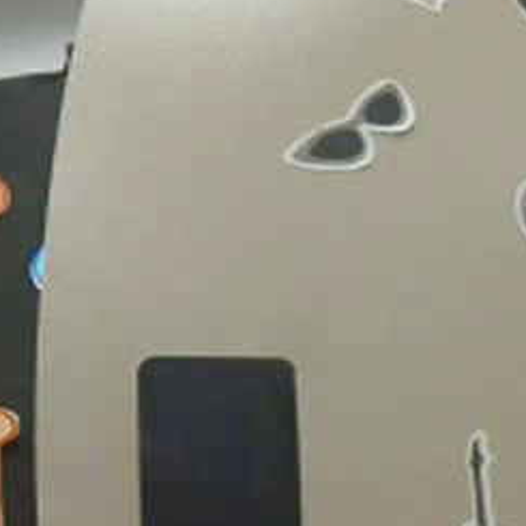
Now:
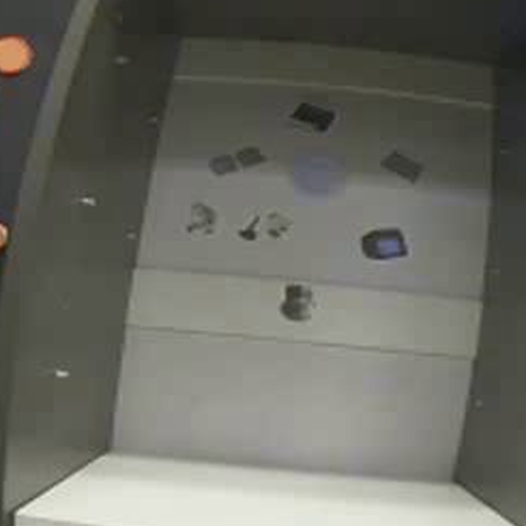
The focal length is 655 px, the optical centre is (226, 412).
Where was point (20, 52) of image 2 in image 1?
out of view
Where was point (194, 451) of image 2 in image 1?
out of view
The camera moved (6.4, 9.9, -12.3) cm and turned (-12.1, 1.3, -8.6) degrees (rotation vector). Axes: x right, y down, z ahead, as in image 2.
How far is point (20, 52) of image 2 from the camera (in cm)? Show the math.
Same point in image 1: out of view, so can't triangulate
Depth by eye ≈ 86.5 cm
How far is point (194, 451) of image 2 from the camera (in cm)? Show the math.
Same point in image 1: out of view, so can't triangulate
Depth by eye ≈ 75.3 cm
